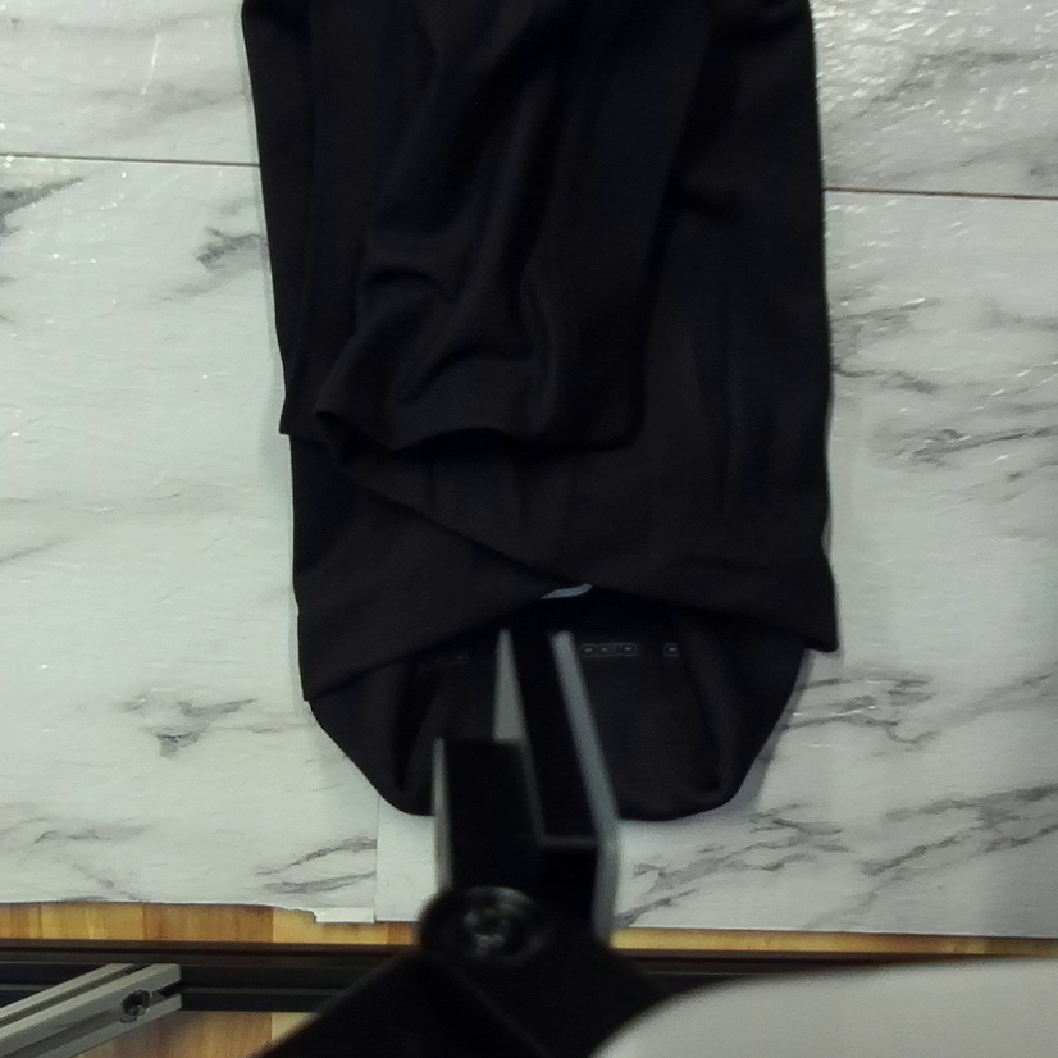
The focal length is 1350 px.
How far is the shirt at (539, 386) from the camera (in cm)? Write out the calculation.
Real size: about 18.8 cm
Opposite edges: (284, 399), (831, 373)
Apparent size = sqrt((831 - 284)^2 + (399 - 373)^2) = 548 px
Distance from the camera = focal length * real size / apparent size = 1350 * 18.8 / 548 = 46.3 cm
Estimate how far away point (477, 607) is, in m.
0.456
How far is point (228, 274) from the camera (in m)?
0.461
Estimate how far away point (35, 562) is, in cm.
48.6
